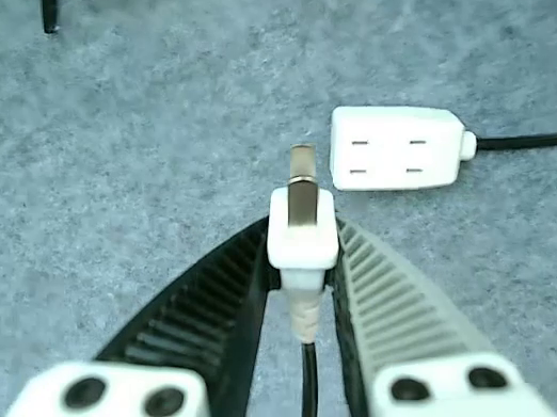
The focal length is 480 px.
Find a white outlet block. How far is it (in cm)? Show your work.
Location: (396, 148)
Edge pixels: (331, 148), (475, 148)
Apparent span = 475 - 331 = 144 px
True span ≈ 5.8 cm
Distance from the camera = focal length * true span / apparent span = 480 * 5.8 / 144 = 19.3 cm
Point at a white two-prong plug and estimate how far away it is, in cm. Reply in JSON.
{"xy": [303, 235], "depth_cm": 11.7}
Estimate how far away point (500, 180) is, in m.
0.21
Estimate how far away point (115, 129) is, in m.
0.20
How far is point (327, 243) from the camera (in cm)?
11.6
